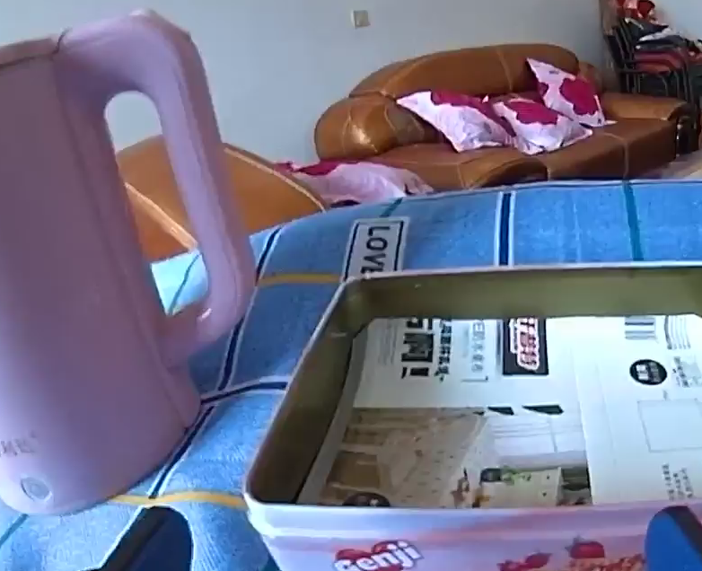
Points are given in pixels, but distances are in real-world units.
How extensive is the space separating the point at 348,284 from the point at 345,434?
74 millimetres

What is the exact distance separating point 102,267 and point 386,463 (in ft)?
0.500

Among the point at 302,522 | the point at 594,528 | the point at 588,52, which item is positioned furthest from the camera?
the point at 588,52

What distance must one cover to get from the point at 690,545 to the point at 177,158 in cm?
22.7

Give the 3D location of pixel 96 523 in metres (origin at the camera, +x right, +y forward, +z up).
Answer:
(-0.121, 0.217, -0.105)

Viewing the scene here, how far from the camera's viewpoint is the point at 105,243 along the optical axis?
23.1 cm

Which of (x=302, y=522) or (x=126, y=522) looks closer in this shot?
(x=302, y=522)

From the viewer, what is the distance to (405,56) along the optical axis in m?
2.703

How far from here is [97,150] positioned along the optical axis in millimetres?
223

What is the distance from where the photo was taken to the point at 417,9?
105.13 inches

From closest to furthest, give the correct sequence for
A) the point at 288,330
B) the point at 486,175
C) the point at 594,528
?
1. the point at 594,528
2. the point at 288,330
3. the point at 486,175

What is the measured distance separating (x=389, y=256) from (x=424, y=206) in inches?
1.68

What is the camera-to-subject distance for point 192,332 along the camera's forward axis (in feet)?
0.852

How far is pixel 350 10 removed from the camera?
8.042 feet

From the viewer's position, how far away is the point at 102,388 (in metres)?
0.235

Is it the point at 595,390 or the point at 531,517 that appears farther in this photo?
the point at 595,390

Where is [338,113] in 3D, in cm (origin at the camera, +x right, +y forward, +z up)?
(-6.4, 231.8, 75.1)

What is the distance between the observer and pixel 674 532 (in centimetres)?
8.0

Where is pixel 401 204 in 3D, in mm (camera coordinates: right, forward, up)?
(32, 348, 52)

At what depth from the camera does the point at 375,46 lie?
2594 mm

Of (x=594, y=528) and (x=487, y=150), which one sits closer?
(x=594, y=528)

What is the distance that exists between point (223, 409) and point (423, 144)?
1.952 meters

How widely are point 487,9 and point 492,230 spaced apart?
10.427 feet
